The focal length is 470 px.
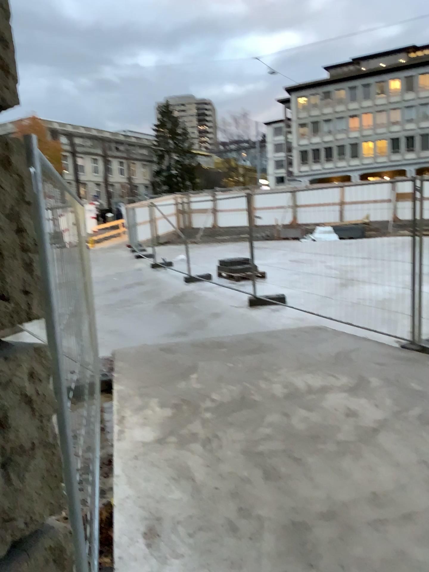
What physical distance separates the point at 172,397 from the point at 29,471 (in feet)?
9.67

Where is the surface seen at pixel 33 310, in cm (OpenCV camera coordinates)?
(-44, 7, 115)

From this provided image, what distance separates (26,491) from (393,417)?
2.82 metres

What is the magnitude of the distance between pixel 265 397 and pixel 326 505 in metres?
1.56

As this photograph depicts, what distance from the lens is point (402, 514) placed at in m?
2.23

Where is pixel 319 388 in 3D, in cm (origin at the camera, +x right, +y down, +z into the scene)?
(90, 92, 402)

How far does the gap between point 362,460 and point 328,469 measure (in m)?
0.23

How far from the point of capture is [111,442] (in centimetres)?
330

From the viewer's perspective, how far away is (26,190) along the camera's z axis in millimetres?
1119

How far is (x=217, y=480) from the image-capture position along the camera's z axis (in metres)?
2.62

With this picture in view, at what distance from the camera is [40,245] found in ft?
4.10

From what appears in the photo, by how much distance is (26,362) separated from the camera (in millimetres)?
1133

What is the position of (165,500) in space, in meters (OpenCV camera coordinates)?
(-0.25, 1.15, 2.46)

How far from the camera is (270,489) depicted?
251 cm

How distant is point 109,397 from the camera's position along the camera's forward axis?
168 inches

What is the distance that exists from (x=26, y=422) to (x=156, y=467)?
186 cm

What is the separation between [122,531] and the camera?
7.32 ft
